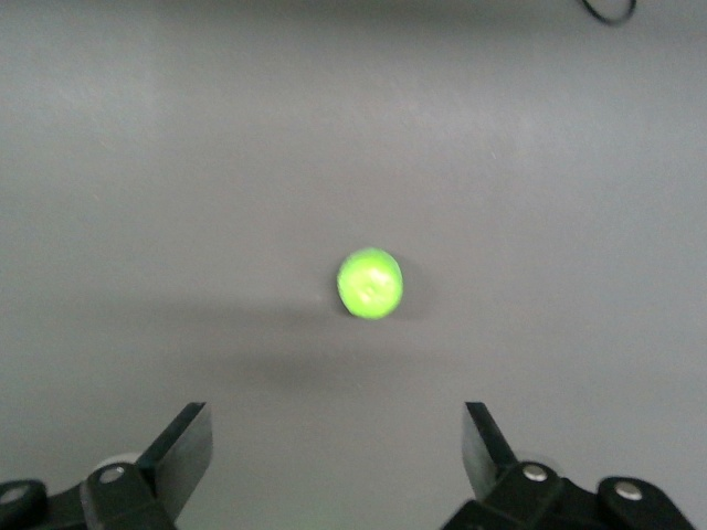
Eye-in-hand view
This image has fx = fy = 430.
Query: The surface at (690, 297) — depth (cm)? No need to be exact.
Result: Approx. 50 cm
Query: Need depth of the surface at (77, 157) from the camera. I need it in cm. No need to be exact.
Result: Approx. 50 cm
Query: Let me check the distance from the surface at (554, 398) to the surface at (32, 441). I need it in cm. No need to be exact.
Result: Approx. 68 cm
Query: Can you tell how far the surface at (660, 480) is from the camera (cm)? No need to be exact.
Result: Approx. 54 cm
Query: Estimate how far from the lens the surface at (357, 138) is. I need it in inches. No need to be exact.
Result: Approx. 19 in
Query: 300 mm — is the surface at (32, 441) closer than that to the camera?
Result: No
